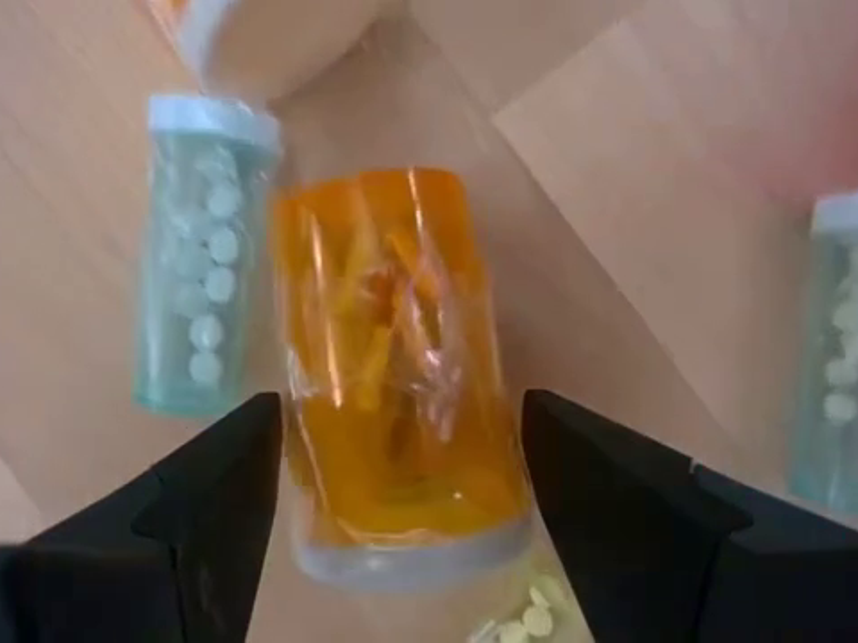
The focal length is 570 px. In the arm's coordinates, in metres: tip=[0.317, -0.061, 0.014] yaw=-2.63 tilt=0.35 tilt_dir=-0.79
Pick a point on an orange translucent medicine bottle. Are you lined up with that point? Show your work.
Orange translucent medicine bottle: at (404, 456)
Going straight down, the gripper lands at: (415, 417)
Offset right in the picture ≈ -0.002 m
Offset up in the picture ≈ -0.006 m
Picture right, in the arm's axes = (cos(yaw), sin(yaw)) = (cos(-2.63), sin(-2.63)) = (-0.872, -0.490)
Picture up, in the arm's axes = (-sin(yaw), cos(yaw)) = (0.490, -0.872)
Move = offset right * picture right + offset up * picture up = -0.002 * (-0.872, -0.490) + (-0.006) * (0.490, -0.872) = (-0.001, 0.006) m
New position = tip + move = (0.317, -0.061) + (-0.001, 0.006) = (0.316, -0.055) m
Length of the move = sqrt((-0.001)^2 + 0.006^2) = 0.006 m
Lined up (within 0.02 m)? 0.006 < 0.02, so yes
